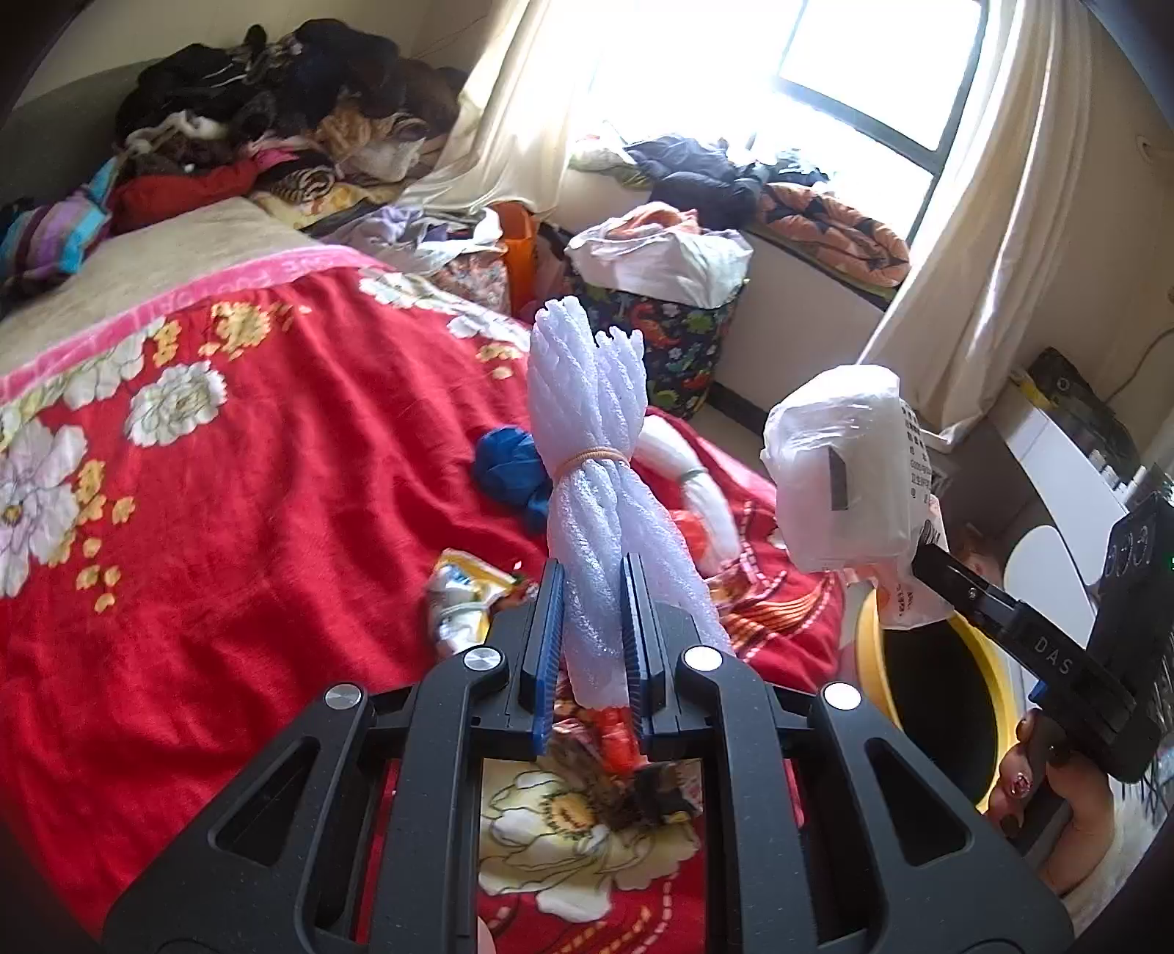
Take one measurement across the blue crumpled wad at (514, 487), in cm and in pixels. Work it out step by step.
True size ≈ 7.7 cm
Edges: (490, 431), (535, 534)
Size in the image = √((535 - 490)² + (534 - 431)²) = 112 px
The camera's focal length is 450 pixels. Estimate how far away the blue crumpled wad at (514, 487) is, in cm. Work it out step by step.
Depth = focal length · true size / size in the image = 450 · 7.7 / 112 = 30.9 cm
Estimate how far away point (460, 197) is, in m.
1.332
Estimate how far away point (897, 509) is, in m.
0.114
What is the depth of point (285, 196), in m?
1.002
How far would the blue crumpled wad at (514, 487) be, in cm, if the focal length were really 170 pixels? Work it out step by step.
Depth = focal length · true size / size in the image = 170 · 7.7 / 112 = 11.7 cm
